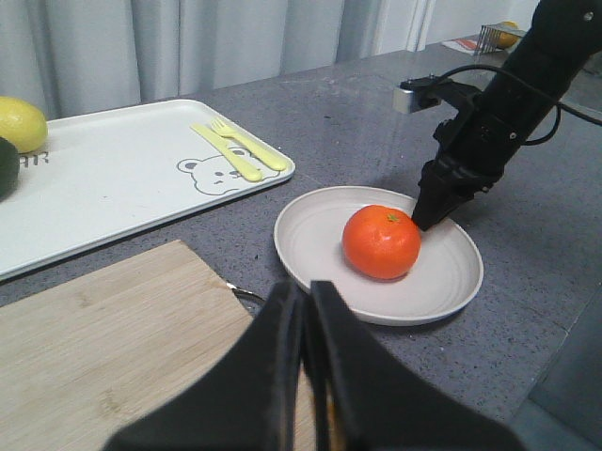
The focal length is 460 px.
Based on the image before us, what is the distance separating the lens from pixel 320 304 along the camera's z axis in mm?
107

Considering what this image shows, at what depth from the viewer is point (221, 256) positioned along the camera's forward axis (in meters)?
0.44

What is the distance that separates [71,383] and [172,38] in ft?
1.85

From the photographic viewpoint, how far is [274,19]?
2.797ft

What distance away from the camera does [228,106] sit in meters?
0.75

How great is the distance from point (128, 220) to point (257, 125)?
0.29 metres

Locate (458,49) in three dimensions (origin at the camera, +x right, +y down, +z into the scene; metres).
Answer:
(0.423, -0.420, 1.254)

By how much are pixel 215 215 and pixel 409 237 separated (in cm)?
20.6

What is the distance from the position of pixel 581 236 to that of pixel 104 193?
0.54 meters

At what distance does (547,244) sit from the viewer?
1.700 feet

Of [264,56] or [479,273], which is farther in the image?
[264,56]

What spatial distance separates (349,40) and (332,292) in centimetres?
103.0

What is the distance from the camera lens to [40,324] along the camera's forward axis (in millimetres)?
333

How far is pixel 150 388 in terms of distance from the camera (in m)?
0.30

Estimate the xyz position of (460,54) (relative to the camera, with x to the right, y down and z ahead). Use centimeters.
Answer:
(41.2, -39.0, 120.7)

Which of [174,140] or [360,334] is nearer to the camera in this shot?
[360,334]

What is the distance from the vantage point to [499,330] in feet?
1.32

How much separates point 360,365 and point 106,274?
1.144ft

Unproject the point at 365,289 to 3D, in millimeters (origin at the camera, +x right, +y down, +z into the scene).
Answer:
(58, 78, 421)

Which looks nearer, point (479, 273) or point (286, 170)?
point (479, 273)

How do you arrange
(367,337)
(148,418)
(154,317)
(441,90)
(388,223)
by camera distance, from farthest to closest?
(441,90) → (388,223) → (154,317) → (367,337) → (148,418)

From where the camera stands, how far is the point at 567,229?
21.60 inches

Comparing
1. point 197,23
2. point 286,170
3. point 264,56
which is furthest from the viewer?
point 264,56
